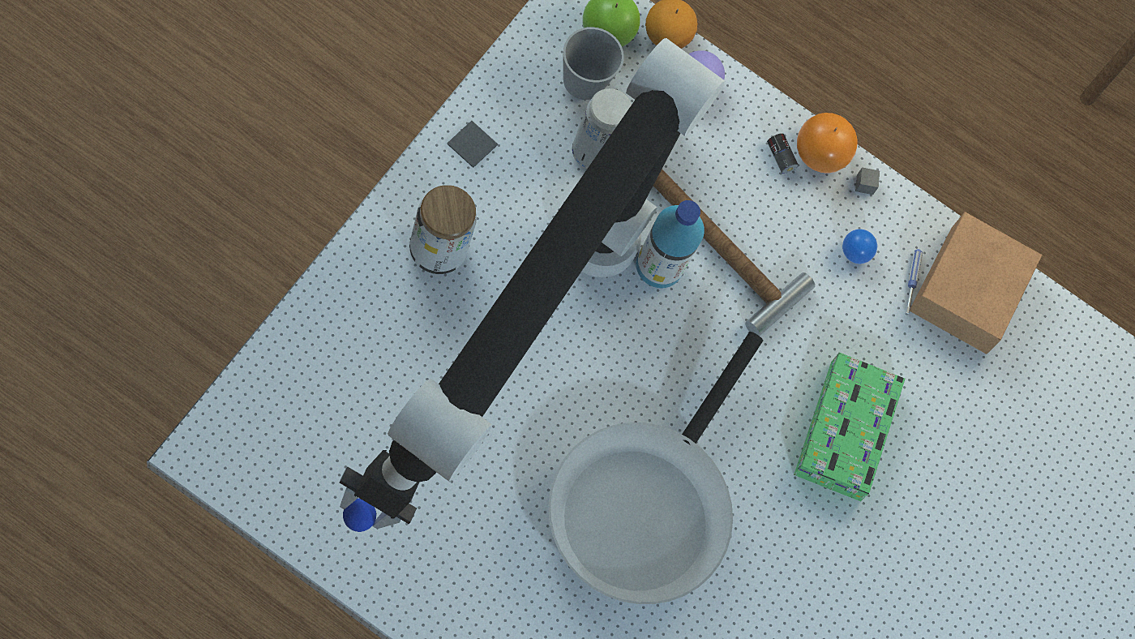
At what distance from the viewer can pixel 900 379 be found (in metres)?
2.872

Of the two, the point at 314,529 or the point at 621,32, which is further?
the point at 621,32

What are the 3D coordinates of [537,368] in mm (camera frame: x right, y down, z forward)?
(-40, 65, 2840)

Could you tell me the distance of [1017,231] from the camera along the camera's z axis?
3933 millimetres

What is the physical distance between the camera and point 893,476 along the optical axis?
9.406 feet

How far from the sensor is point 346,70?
12.570 feet

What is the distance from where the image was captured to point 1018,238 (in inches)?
154.69

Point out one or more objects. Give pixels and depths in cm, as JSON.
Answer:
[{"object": "ball", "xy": [359, 516], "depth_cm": 253.9}, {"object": "block", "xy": [867, 181], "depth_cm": 298.6}]

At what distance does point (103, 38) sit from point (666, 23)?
1244 mm

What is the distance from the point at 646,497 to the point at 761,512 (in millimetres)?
155

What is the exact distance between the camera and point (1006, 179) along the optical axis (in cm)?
396.7

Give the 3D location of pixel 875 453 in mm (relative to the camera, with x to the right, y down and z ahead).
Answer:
(406, 176, 2830)

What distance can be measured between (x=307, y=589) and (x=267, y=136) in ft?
2.655

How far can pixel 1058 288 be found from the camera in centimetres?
300.4

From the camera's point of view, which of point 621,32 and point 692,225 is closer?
point 692,225

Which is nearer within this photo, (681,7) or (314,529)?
(314,529)

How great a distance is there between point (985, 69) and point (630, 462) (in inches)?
61.52

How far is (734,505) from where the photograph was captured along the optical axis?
2817mm
